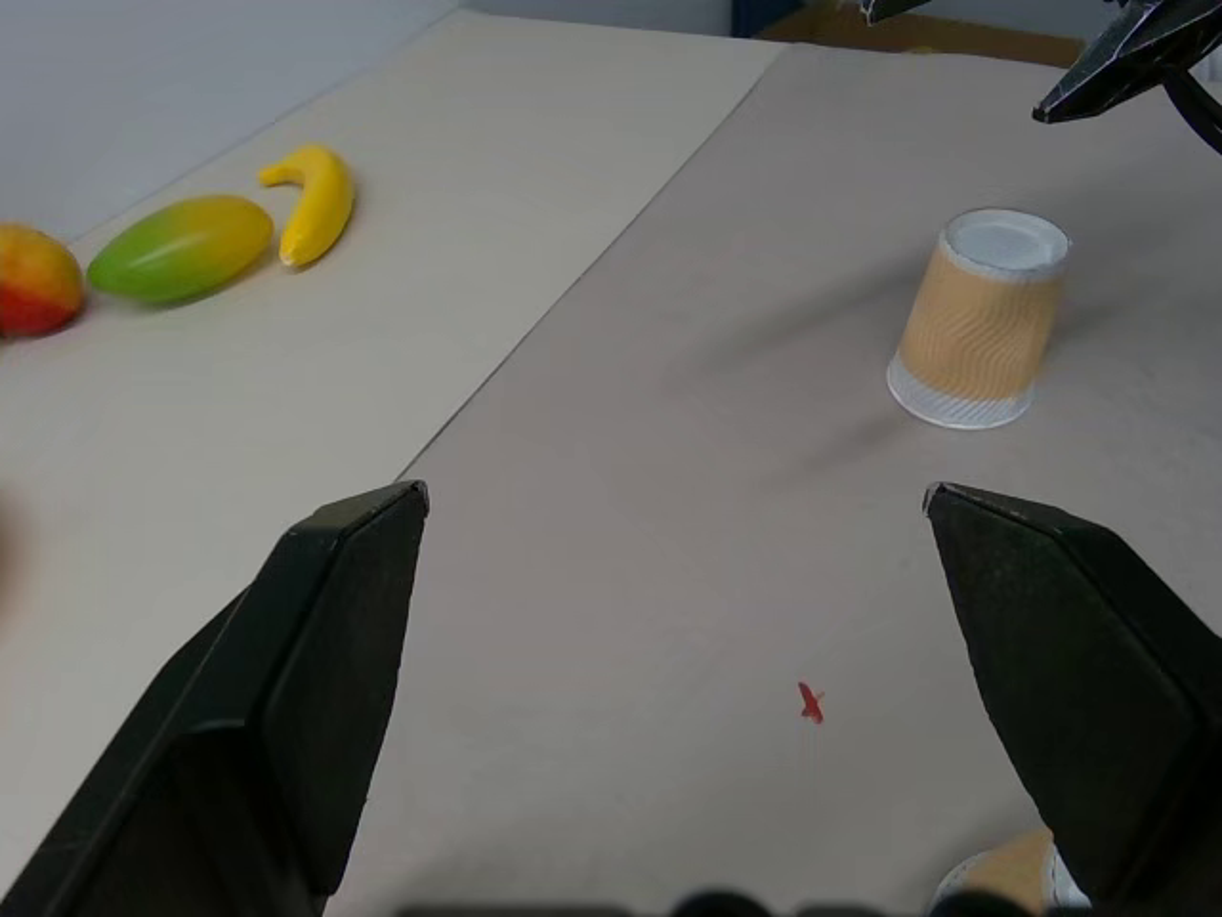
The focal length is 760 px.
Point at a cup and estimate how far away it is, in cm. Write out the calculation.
Pixel: (969, 354)
Endpoints: (948, 426), (1007, 210)
Size in pixels = √((1007 - 948)² + (426 - 210)²) = 224 px
Physical size ≈ 10.0 cm
Depth = focal length · physical size / size in pixels = 760 · 10.0 / 224 = 33.9 cm
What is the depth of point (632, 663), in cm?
29.1
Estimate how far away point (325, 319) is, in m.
0.467
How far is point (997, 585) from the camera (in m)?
0.085
